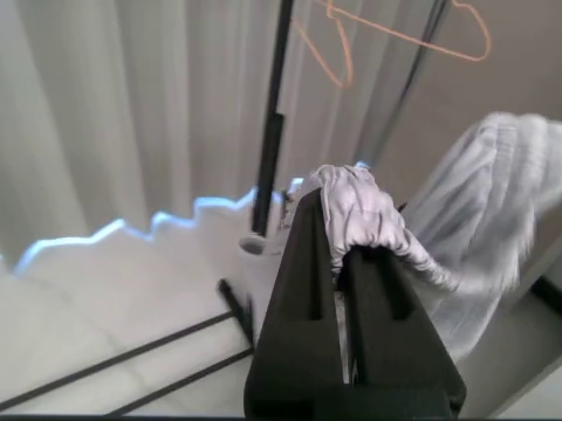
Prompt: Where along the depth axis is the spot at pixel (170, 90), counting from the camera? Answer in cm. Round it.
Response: 117 centimeters

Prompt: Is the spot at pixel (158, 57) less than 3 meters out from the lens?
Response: Yes

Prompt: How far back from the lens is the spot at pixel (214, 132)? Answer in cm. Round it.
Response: 137 centimeters

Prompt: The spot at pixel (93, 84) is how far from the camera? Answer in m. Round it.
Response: 1.07 meters

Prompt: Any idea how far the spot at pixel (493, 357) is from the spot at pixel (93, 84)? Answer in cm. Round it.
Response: 150 centimeters

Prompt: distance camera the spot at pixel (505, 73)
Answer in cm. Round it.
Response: 125 centimeters

